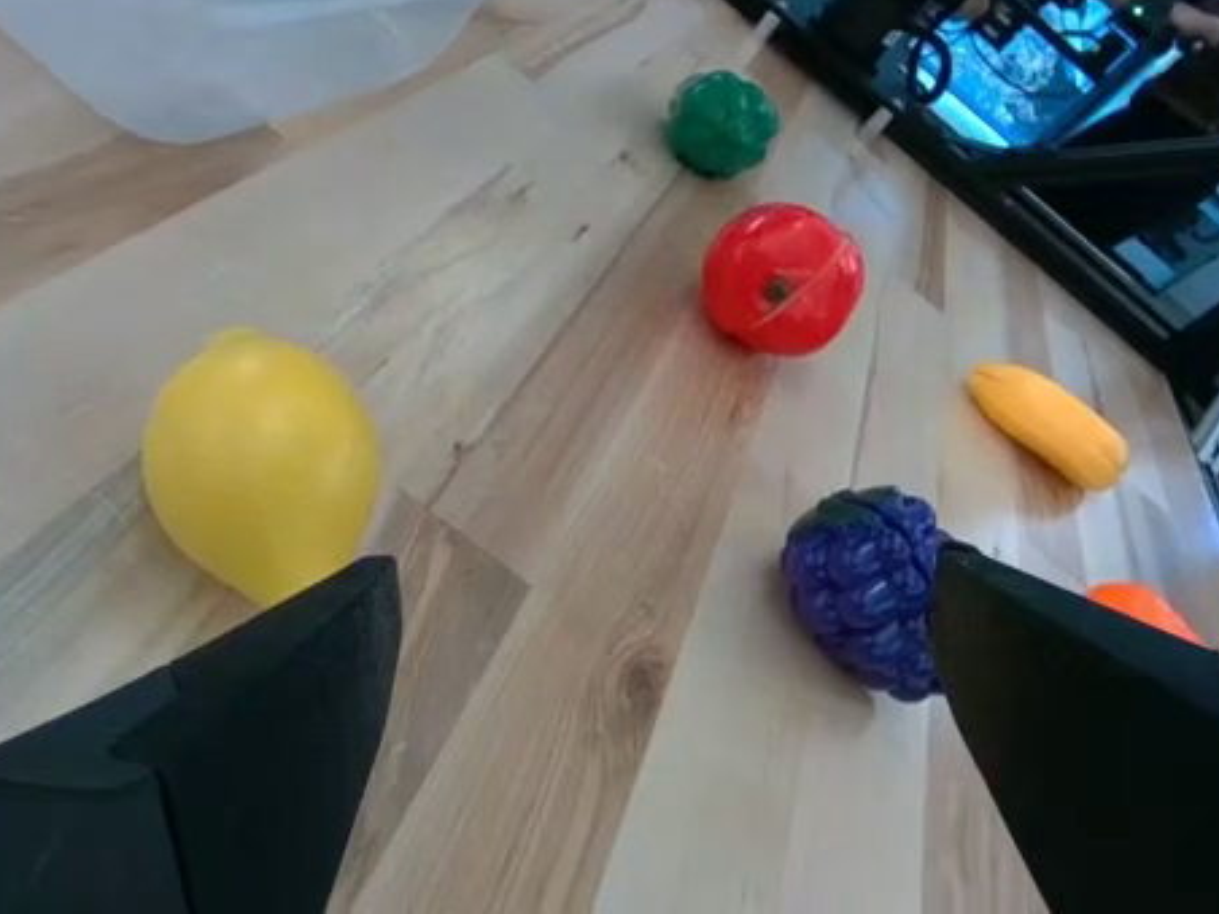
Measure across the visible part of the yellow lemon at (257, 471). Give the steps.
Physical span ~ 4.4 cm
Endpoints: (180, 549), (347, 381)
Span in the image = sqrt((347 - 180)**2 + (549 - 381)**2) = 237 px
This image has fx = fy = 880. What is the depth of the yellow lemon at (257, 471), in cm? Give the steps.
Distance = focal length * physical span / span in the image = 880 * 4.4 / 237 = 16.3 cm
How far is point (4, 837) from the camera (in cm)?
4.6
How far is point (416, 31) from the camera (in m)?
0.284
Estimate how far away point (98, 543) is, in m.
0.168
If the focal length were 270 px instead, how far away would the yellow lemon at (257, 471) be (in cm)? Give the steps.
Distance = focal length * physical span / span in the image = 270 * 4.4 / 237 = 5.0 cm
